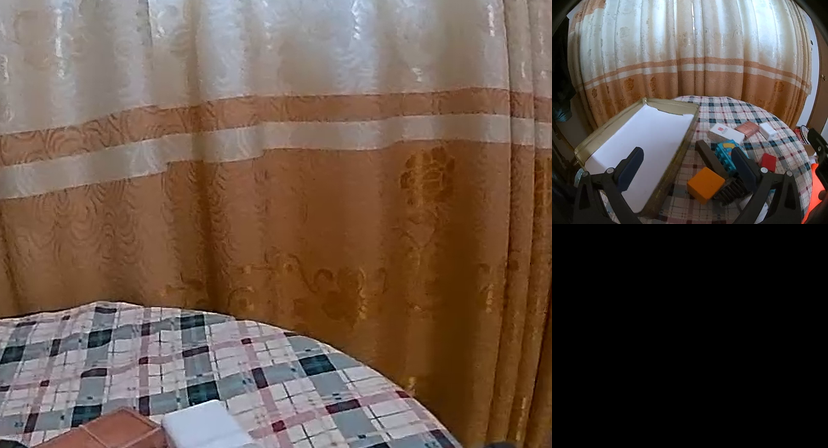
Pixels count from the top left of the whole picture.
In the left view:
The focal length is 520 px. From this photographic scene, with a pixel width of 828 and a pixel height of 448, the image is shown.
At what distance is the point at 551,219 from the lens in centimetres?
62.8

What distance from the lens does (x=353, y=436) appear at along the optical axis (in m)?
0.271

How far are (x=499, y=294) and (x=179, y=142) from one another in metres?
0.434

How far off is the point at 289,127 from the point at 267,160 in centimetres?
4.8

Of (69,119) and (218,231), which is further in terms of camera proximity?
(218,231)

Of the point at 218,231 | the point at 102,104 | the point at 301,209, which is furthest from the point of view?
the point at 301,209

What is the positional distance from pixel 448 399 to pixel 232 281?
38.6cm

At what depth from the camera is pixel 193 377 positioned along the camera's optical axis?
1.164ft

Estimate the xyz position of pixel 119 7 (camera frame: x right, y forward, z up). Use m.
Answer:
(-0.144, 0.448, 0.208)

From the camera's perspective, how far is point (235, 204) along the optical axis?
54.8cm

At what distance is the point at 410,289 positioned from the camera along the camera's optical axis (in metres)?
0.712

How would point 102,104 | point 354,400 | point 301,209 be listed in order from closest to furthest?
point 354,400 < point 102,104 < point 301,209

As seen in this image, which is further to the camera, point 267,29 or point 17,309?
point 267,29

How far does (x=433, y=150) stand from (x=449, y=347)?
10.95 inches

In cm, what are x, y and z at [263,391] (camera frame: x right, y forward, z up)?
(-0.8, 32.6, -10.8)

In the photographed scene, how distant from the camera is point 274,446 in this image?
275 mm

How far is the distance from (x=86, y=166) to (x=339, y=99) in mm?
292

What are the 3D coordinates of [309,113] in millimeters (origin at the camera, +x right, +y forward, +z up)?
(40, 608, 131)

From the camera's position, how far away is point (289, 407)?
30.7 cm

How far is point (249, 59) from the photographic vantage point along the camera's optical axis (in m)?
0.524

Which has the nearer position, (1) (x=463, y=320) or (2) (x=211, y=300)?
(2) (x=211, y=300)

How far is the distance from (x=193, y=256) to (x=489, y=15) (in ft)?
1.483

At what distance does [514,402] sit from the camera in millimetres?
679
